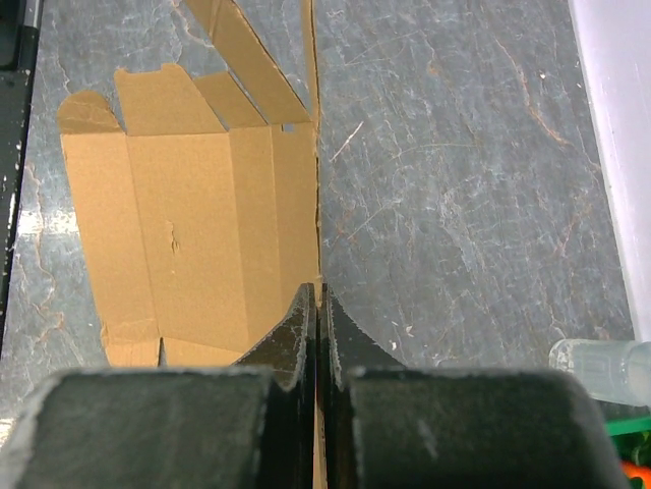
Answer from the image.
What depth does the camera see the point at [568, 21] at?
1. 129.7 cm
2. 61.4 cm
2
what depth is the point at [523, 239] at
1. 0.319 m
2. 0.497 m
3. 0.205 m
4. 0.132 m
2
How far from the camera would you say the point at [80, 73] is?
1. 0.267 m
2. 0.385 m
2
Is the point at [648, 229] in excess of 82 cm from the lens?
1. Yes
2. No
2
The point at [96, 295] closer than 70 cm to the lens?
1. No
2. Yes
2
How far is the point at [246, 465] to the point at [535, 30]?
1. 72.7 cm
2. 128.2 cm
1
